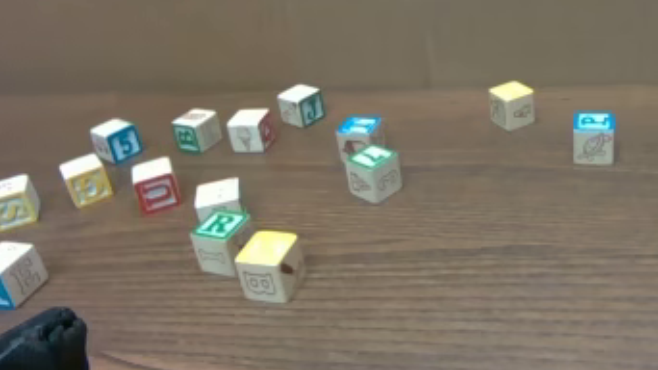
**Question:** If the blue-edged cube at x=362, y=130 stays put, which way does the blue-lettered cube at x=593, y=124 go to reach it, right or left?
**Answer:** Left.

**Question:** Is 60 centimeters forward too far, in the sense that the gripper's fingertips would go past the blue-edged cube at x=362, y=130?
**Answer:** Yes.

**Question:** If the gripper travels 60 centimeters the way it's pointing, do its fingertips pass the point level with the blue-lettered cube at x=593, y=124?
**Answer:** Yes.

